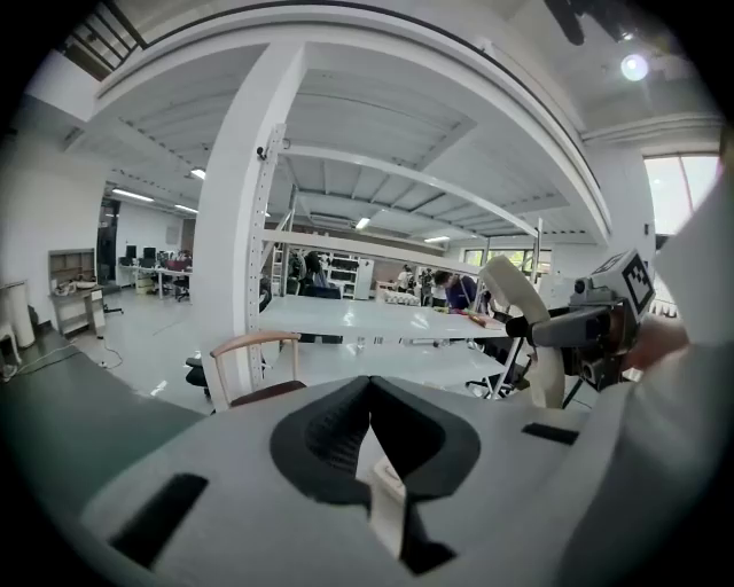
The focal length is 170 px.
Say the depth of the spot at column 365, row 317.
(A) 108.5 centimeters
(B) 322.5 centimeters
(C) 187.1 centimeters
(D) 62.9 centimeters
A
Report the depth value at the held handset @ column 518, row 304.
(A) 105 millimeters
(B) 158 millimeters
B
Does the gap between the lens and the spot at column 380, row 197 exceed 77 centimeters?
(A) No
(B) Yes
B
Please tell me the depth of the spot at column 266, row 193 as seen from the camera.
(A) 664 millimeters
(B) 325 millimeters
A
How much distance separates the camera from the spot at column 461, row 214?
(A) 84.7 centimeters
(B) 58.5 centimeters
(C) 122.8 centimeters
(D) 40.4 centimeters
C
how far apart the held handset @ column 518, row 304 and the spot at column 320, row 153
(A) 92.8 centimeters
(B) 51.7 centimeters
A
